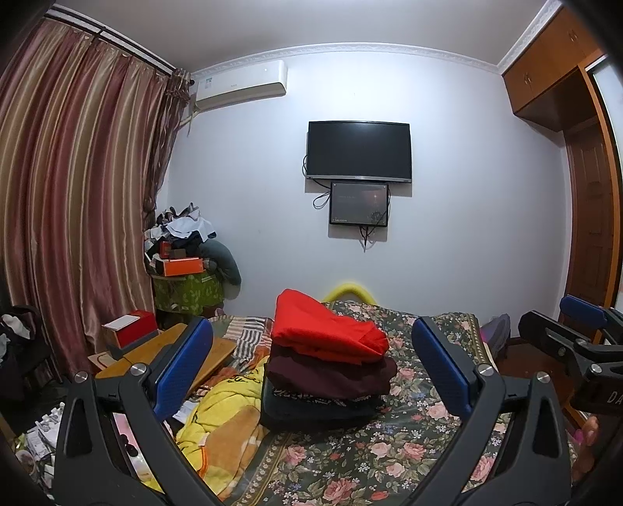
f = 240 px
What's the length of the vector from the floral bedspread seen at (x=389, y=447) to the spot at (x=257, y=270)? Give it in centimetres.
Around 153.2 centimetres, point to point.
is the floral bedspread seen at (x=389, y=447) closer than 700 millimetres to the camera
Yes.
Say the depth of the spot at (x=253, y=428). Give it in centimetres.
Its depth is about 41.4 centimetres.
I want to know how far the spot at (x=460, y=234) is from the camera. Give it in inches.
Maybe 57.3 inches.
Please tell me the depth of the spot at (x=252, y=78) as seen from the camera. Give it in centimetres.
143.3 centimetres from the camera.
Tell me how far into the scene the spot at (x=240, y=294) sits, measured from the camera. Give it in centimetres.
The camera is 178.3 centimetres from the spot at (x=240, y=294).
